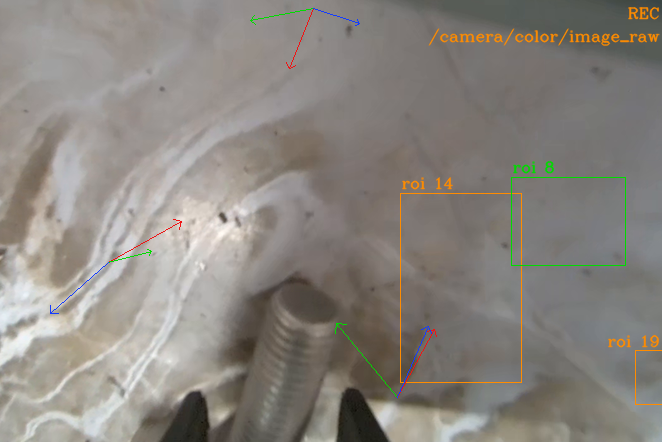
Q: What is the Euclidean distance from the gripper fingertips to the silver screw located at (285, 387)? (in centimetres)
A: 1.4 centimetres
